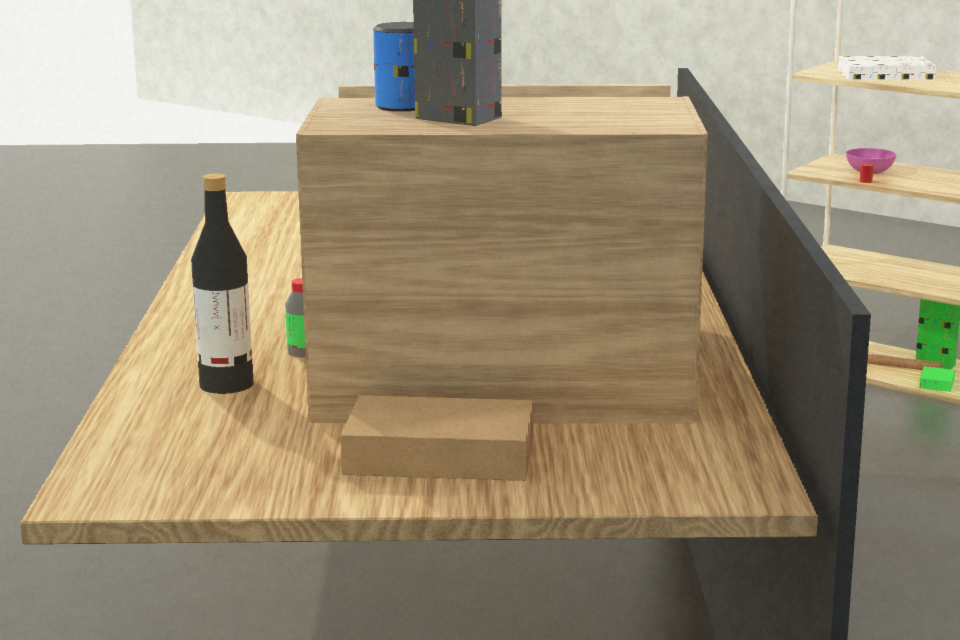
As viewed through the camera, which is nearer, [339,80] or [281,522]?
[281,522]

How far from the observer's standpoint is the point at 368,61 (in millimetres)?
6757

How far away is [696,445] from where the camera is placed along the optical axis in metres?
2.082

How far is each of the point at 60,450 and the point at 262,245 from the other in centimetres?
97.6

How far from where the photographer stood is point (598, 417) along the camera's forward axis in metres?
2.153

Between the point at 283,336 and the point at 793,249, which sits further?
the point at 283,336

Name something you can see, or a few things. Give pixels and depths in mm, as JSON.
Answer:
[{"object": "box", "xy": [438, 438], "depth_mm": 1975}, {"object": "bottle", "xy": [221, 298], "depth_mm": 2225}]

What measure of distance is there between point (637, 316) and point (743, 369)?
1.004 feet

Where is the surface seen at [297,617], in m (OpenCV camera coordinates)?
(-0.328, 0.535, 2.933)

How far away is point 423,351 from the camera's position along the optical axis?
2129 mm

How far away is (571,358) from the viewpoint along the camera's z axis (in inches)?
83.75

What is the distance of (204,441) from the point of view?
210.7cm

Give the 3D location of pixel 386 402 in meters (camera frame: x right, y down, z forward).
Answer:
(-0.120, 0.106, 2.088)

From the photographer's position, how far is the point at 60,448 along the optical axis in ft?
12.072

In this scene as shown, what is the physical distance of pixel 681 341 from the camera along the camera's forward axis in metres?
2.116

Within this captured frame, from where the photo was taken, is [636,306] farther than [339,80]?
No

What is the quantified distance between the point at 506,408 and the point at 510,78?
14.459 feet

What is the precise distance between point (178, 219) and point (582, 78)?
162.9 cm
